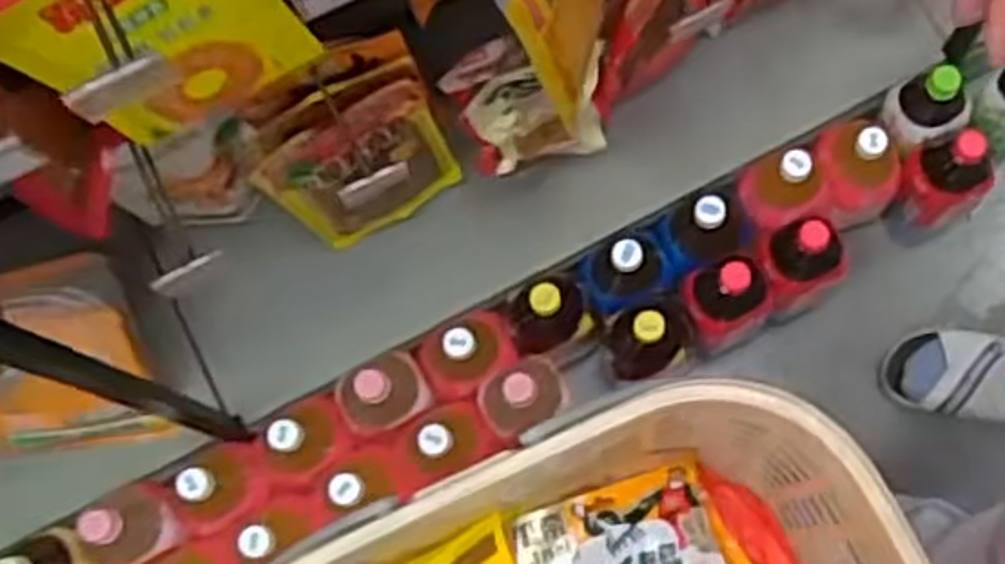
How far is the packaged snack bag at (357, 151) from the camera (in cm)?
106.5
